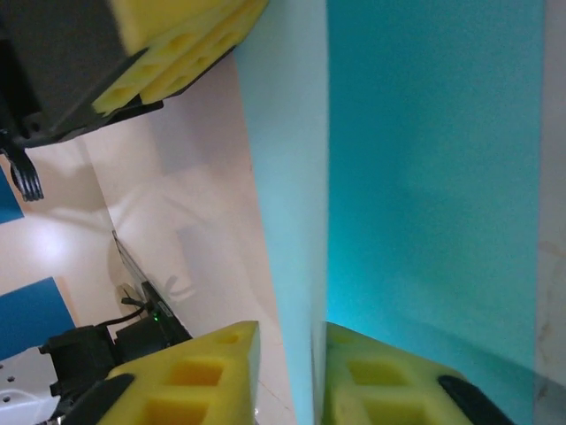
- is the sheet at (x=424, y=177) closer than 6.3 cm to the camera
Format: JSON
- {"answer": false}
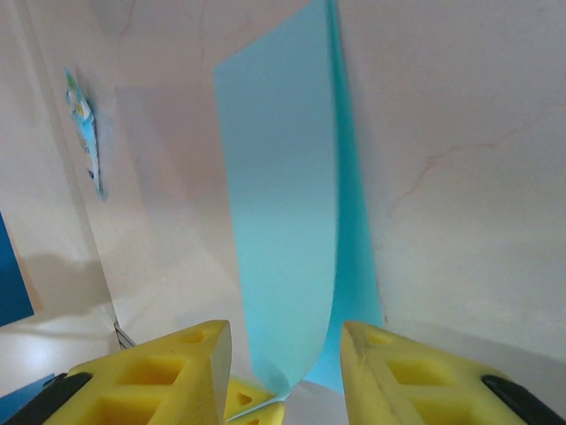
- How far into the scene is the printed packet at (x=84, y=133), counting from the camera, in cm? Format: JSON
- {"answer_cm": 44.8}
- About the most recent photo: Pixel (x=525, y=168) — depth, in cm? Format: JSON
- {"answer_cm": 10.2}
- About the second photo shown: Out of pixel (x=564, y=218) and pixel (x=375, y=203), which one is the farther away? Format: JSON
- {"answer": "pixel (x=375, y=203)"}
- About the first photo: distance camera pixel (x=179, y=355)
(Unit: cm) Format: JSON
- {"answer_cm": 7.1}
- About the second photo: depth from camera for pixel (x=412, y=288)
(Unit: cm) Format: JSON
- {"answer_cm": 14.3}
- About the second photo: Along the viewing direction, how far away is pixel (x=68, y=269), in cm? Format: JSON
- {"answer_cm": 68.4}
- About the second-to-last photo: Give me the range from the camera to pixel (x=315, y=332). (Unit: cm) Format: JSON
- {"answer_cm": 8.4}
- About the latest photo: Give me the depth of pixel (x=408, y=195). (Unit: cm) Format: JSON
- {"answer_cm": 13.4}
